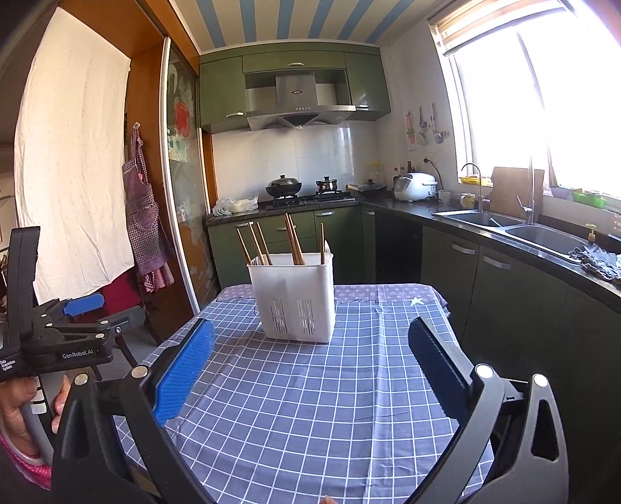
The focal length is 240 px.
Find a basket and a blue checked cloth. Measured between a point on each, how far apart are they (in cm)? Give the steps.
Basket: at (294, 298), depth ~ 40.0 cm
Blue checked cloth: at (281, 422), depth ~ 26.0 cm
Gap in the image plane ~ 15.0 cm
Depth gap = 40.0 - 26.0 = 14.0 cm
Total distance = sqrt(gap in the image plane**2 + depth gap**2) = sqrt(15.0**2 + 14.0**2) = 20.5 cm
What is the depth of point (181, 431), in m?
0.23
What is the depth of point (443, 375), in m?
0.07
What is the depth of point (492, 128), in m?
1.01
